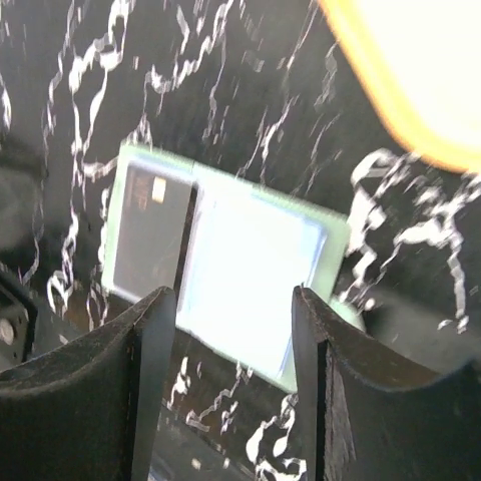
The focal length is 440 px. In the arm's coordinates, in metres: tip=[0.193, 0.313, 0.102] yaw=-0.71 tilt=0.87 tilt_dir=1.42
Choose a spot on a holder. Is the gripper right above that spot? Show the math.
Holder: pixel (248, 267)
Where the gripper would land: (327, 254)
Gap right in the picture ≈ -0.044 m
Gap up in the picture ≈ -0.010 m
Picture right, in the arm's axes = (cos(yaw), sin(yaw)) = (cos(-0.71), sin(-0.71)) = (0.758, -0.652)
Picture up, in the arm's axes = (-sin(yaw), cos(yaw)) = (0.652, 0.758)
Move = gap right × picture right + gap up × picture up = -0.044 × (0.758, -0.652) + (-0.010) × (0.652, 0.758) = (-0.040, 0.021) m
Goal = tip + move = (0.193, 0.313) + (-0.040, 0.021) = (0.153, 0.334) m
Length of the move = √((-0.040)² + 0.021²) = 0.045 m
Lined up (within 0.02 m)? 0.045 ≥ 0.02, so no
